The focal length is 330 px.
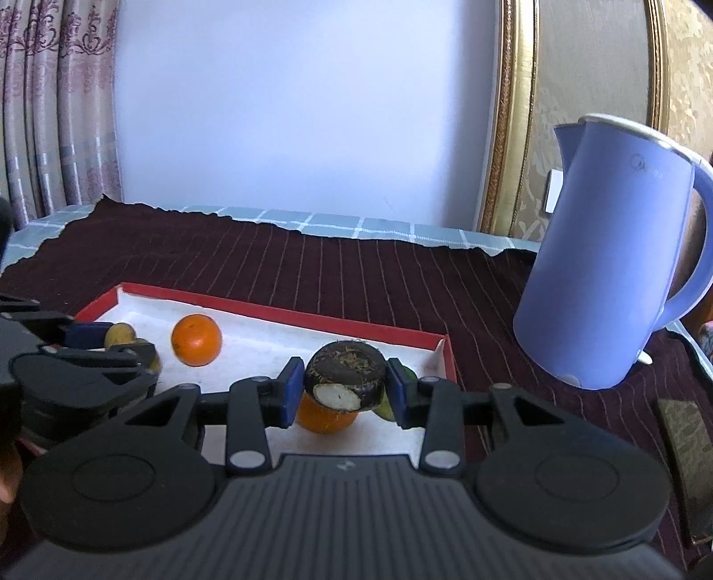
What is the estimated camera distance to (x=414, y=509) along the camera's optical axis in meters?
0.04

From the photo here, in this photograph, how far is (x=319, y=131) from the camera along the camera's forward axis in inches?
29.48

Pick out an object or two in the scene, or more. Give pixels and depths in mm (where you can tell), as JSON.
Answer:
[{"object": "dark striped cloth", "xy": [357, 277], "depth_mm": 390}, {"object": "tall blue kettle", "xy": [615, 268], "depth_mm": 199}, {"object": "dark brown round fruit", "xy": [346, 375], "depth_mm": 126}, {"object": "green fruit", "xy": [388, 408]}]

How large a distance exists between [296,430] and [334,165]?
0.70 metres

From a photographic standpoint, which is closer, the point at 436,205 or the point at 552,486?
the point at 552,486

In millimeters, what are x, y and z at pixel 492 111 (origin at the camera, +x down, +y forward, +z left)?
(-348, 556, -291)

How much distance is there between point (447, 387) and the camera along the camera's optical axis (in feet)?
0.29

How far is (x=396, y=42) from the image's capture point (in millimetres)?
596

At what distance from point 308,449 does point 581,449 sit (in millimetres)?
170

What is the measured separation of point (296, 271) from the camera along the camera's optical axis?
394 mm

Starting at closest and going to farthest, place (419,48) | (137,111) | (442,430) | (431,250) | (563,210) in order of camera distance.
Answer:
(442,430)
(563,210)
(431,250)
(419,48)
(137,111)

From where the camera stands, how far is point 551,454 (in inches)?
2.02

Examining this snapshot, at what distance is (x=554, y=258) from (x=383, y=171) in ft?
1.87

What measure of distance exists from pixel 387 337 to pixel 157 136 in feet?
3.37

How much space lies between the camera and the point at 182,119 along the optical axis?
2.688 ft

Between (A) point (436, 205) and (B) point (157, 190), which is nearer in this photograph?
(A) point (436, 205)

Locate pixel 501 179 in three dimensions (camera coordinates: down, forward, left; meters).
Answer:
(-0.206, 0.580, -0.302)

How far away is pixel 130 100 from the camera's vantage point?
82.5 cm
